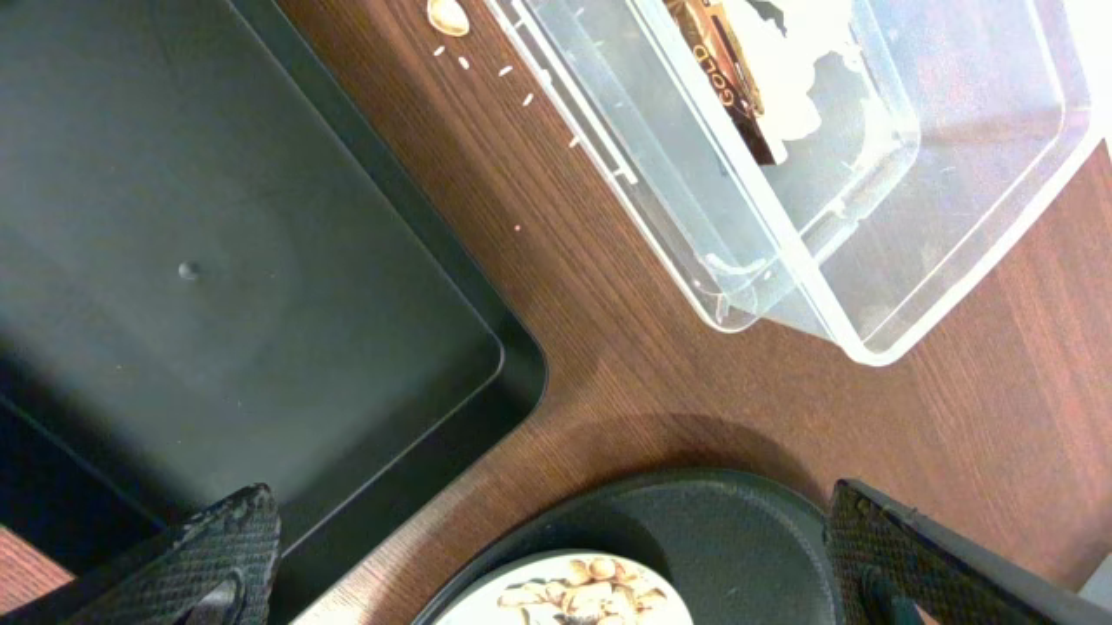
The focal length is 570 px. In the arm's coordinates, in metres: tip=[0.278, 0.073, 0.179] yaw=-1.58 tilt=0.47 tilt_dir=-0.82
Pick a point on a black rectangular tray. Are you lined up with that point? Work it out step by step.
Black rectangular tray: pixel (264, 335)
Spot straight below the gripper: (417, 332)
Offset right in the picture: about -0.066 m
Offset up in the picture: about 0.002 m
Picture right, in the arm's axes = (cos(yaw), sin(yaw)) = (cos(-1.58), sin(-1.58)) = (-0.009, -1.000)
Picture up, in the arm's axes = (-sin(yaw), cos(yaw)) = (1.000, -0.009)
Move = offset right * picture right + offset up * picture up = -0.066 * (-0.009, -1.000) + 0.002 * (1.000, -0.009) = (0.003, 0.066) m
New position = tip + move = (0.278, 0.073) + (0.003, 0.066) = (0.281, 0.139) m
Length of the move = sqrt(0.003^2 + 0.066^2) = 0.066 m
Lined up (within 0.02 m)? 0.066 >= 0.02, so no
